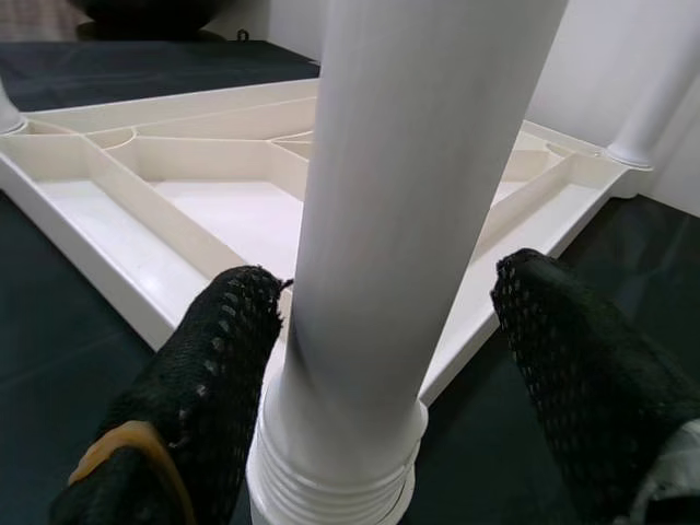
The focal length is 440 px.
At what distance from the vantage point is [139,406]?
0.06 m

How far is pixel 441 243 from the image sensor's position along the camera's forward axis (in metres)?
0.08

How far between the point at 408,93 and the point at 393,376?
0.183 feet

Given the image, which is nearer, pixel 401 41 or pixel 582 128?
pixel 401 41

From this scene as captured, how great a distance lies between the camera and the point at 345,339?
0.09 m

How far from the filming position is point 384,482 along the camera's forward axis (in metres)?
0.10

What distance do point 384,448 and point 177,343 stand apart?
58mm

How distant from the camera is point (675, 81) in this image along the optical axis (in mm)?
459

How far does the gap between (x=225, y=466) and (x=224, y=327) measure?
0.068 feet

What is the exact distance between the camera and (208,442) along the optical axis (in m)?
0.06

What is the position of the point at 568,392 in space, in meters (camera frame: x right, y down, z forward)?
(0.035, 0.022, 0.071)

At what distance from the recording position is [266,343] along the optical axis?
0.09 metres

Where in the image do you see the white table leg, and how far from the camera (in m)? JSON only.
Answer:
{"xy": [421, 185], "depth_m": 0.072}

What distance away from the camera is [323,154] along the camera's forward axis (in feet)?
0.25

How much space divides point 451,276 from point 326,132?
36mm

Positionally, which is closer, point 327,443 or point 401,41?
point 401,41

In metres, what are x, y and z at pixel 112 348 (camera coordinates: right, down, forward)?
(-0.101, 0.039, 0.184)

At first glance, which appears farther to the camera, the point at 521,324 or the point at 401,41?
the point at 521,324
